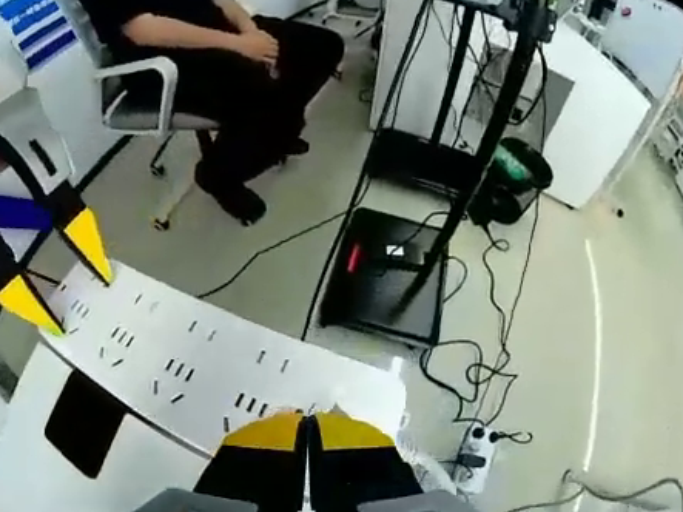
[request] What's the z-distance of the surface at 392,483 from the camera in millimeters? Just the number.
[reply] 60
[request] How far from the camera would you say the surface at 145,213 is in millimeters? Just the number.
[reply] 1137
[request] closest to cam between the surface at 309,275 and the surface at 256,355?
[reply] surface at 256,355
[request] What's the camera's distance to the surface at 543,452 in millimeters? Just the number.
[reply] 766
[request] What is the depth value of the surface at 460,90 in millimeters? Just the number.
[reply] 1173
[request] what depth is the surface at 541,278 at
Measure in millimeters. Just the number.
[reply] 1130
